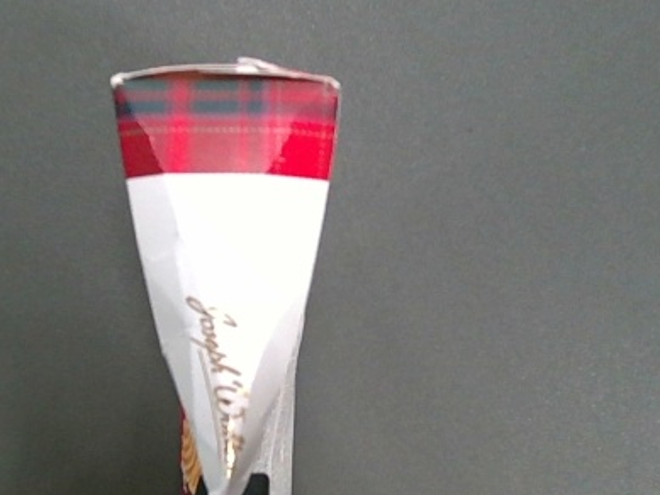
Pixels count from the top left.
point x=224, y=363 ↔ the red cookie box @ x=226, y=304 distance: 1 cm
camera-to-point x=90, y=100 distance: 21 cm
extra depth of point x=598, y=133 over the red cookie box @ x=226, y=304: 11 cm
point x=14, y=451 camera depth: 21 cm
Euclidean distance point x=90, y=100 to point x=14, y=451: 12 cm
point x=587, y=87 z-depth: 24 cm
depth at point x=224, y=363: 13 cm
